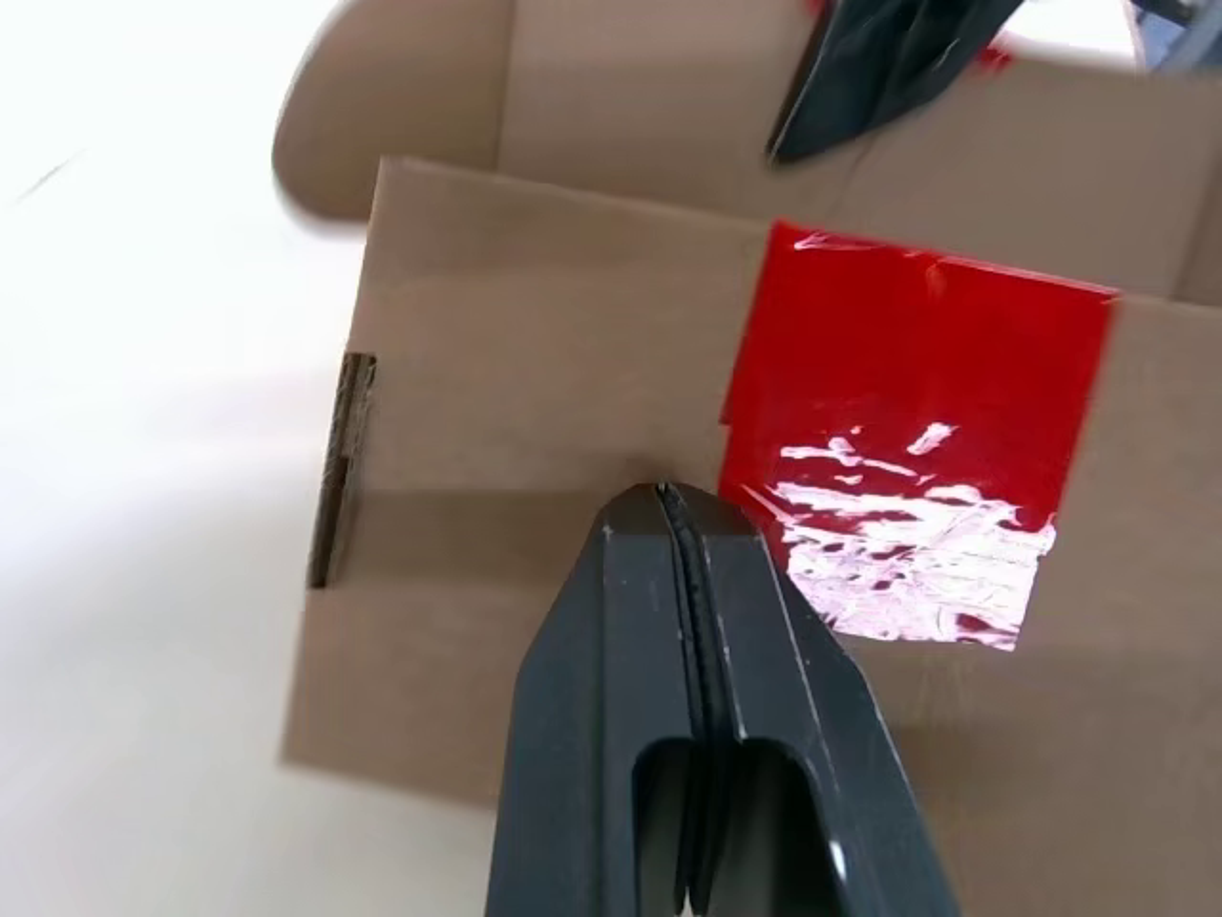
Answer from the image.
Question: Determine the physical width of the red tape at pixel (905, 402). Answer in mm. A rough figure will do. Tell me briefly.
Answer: The estimated width of the red tape at pixel (905, 402) is 46 mm.

